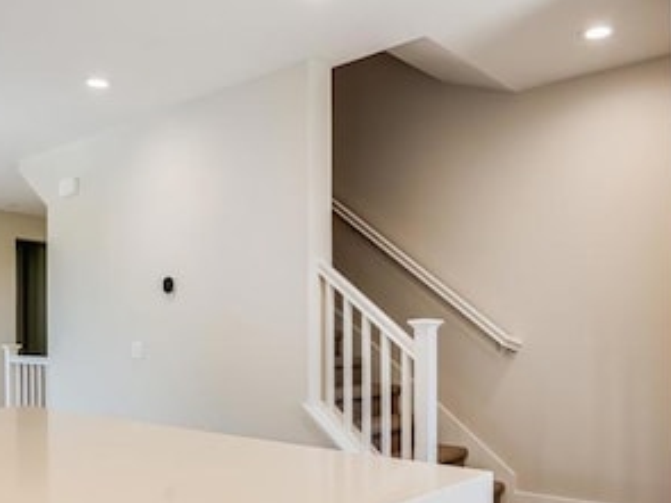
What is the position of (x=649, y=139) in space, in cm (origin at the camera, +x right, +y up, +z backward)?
(162, 56, -365)

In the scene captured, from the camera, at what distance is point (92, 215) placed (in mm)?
4988

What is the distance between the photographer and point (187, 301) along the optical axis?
13.9 ft

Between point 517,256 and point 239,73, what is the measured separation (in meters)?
1.88

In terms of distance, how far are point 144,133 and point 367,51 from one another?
1.79 meters

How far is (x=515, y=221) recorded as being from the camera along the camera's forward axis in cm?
409

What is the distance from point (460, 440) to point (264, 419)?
1.24 metres

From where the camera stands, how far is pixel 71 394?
5.06m

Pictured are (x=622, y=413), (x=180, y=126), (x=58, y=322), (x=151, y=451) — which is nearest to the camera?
(x=151, y=451)

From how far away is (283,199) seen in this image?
3768 mm

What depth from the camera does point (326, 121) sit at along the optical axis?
12.4 ft

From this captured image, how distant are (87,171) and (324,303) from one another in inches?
95.3

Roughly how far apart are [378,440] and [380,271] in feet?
4.13

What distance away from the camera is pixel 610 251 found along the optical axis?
12.2 feet

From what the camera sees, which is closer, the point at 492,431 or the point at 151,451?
the point at 151,451

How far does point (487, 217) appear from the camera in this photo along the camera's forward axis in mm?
4192

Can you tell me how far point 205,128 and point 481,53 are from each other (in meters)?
1.66

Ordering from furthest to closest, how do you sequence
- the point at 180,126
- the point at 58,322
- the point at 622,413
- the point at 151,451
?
1. the point at 58,322
2. the point at 180,126
3. the point at 622,413
4. the point at 151,451

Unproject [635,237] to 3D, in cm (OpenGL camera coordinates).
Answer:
(158, 6, -365)

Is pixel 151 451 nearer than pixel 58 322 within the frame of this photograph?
Yes

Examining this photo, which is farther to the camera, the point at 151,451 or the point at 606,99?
the point at 606,99

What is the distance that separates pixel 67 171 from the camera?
525 centimetres

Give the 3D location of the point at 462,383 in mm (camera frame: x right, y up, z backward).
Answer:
(787, -825, -4163)
